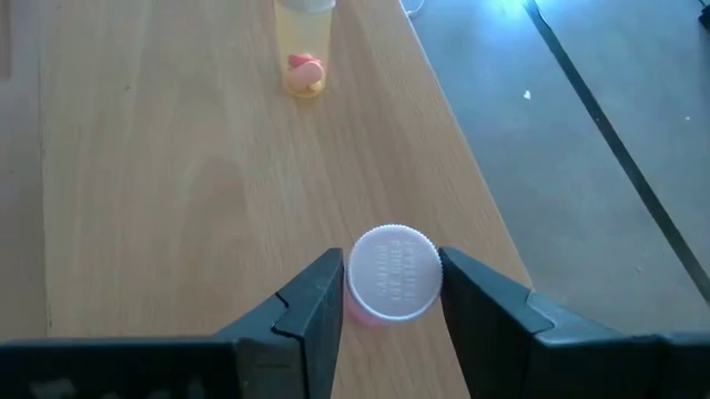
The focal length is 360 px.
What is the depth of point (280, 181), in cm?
16.9
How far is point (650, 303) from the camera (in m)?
1.229
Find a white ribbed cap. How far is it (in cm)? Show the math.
Location: (391, 278)
Endpoints: (394, 224), (394, 321)
Apparent span = 321 - 224 = 97 px
Actual span ~ 2.5 cm
Distance from the camera = focal length * actual span / apparent span = 360 * 2.5 / 97 = 9.3 cm
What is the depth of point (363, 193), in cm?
17.2
